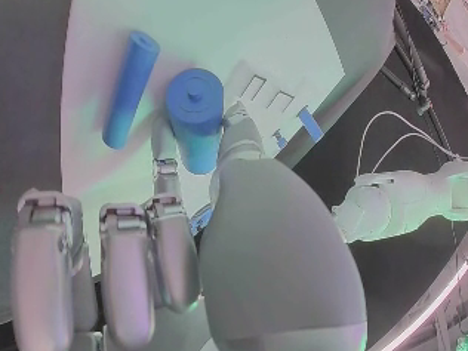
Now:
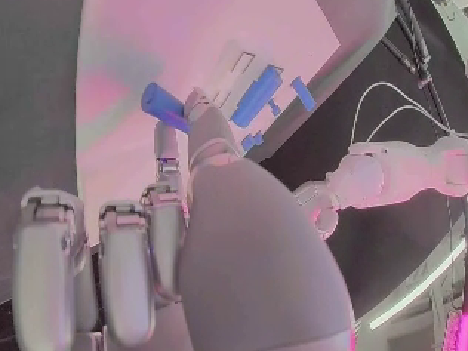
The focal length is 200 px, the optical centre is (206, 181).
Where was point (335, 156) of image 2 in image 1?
[340, 190]
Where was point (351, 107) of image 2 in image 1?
[355, 139]
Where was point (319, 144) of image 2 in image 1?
[322, 176]
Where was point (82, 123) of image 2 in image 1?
[68, 147]
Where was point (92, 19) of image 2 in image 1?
[80, 22]
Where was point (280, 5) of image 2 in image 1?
[291, 25]
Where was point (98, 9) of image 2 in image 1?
[87, 10]
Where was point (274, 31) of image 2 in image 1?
[284, 55]
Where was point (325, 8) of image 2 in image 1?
[333, 32]
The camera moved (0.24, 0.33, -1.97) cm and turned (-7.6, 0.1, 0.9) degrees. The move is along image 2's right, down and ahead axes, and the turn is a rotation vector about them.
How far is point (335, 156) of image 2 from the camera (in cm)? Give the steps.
Match in image 1: (340, 190)
Lens distortion: too large to triangulate
Depth ≈ 68.9 cm
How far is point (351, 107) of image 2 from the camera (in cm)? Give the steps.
Match in image 1: (355, 139)
Lens distortion: too large to triangulate
Depth ≈ 60.5 cm
